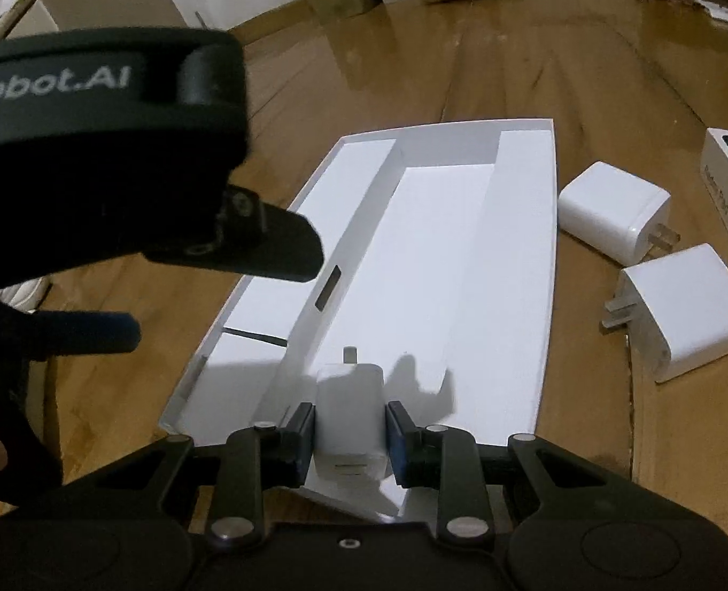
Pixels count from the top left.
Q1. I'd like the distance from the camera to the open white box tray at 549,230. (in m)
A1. 0.19 m

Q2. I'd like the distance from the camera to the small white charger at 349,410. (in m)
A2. 0.12 m

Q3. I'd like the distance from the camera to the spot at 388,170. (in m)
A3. 0.29 m

